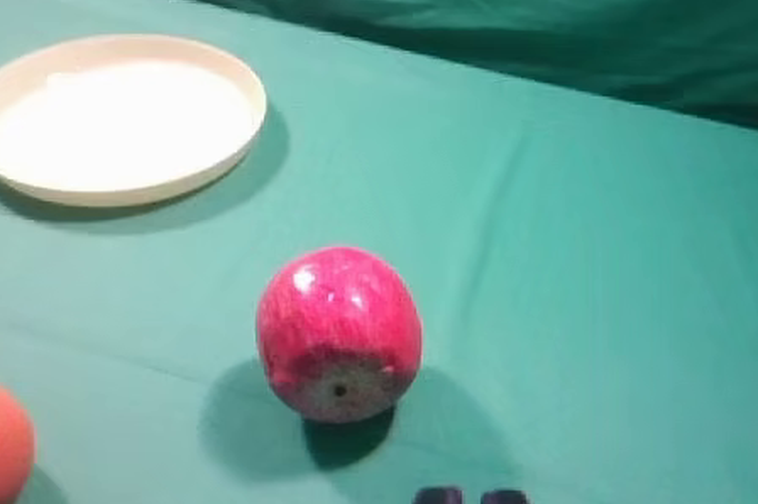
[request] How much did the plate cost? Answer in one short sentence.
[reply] I can't tell the plate's price from a photo.
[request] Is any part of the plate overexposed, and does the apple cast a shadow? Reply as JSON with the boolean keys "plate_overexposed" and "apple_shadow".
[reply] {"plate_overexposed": true, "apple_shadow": true}
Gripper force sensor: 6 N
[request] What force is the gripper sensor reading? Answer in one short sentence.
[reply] The gripper force sensor reads 6 N.
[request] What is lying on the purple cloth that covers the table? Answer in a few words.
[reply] The cloth is green, not purple.
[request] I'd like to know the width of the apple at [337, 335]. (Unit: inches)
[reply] 2.9
